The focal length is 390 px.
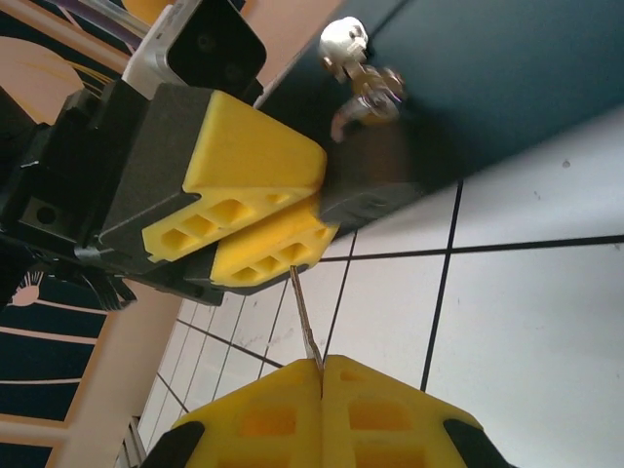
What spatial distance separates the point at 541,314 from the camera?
0.562ft

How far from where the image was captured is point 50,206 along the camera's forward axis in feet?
0.427

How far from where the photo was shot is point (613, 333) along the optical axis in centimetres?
14.6

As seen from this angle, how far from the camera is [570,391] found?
5.96 inches

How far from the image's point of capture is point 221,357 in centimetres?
46.9

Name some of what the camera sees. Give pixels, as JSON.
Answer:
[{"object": "padlock", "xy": [371, 195]}, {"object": "key", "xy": [302, 316]}]

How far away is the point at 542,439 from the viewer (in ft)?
0.503

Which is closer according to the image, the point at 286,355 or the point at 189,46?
the point at 189,46

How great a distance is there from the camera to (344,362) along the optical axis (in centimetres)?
8.5

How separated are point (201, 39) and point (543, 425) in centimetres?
21.7

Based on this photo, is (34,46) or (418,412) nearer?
(418,412)

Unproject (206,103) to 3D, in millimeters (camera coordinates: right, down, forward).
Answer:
(-31, -39, 112)

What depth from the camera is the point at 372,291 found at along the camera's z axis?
0.905 ft

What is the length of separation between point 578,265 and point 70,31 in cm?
90.8

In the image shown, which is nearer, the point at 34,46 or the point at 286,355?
the point at 286,355

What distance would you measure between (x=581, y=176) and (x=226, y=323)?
16.48 inches

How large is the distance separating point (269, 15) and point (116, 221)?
0.662m

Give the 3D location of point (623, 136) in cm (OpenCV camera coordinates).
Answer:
(13.9, -4.5, 17.0)
